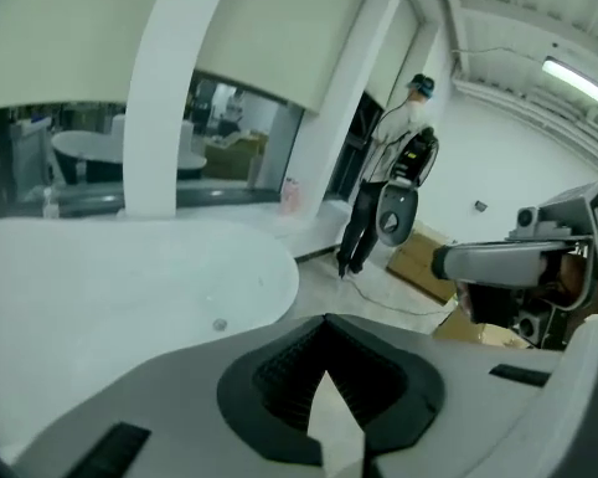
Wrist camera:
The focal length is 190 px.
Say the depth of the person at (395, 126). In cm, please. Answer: Roughly 98cm.
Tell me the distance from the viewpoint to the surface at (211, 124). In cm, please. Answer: The camera is 92cm from the surface at (211, 124).
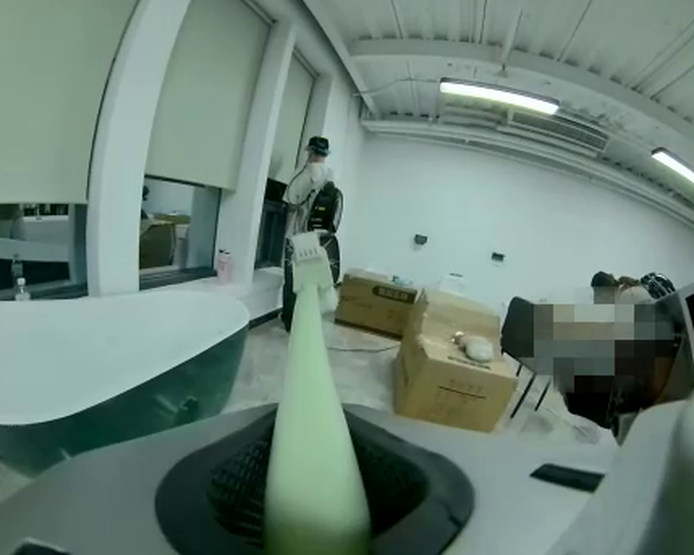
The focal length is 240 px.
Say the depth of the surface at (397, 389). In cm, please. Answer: Roughly 161cm.
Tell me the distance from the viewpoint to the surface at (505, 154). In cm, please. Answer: The camera is 308cm from the surface at (505, 154).
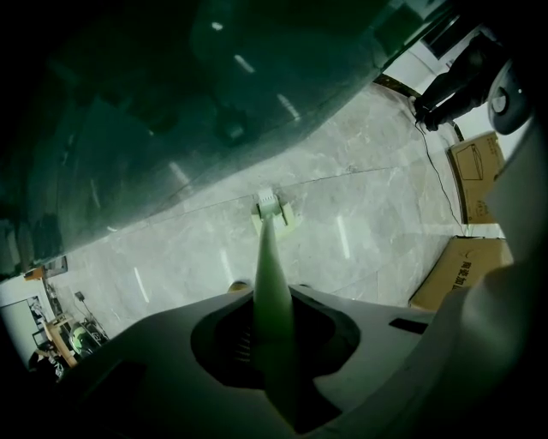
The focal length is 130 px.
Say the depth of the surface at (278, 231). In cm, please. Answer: Roughly 31cm.
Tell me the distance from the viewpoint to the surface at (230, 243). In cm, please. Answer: The camera is 38cm from the surface at (230, 243).
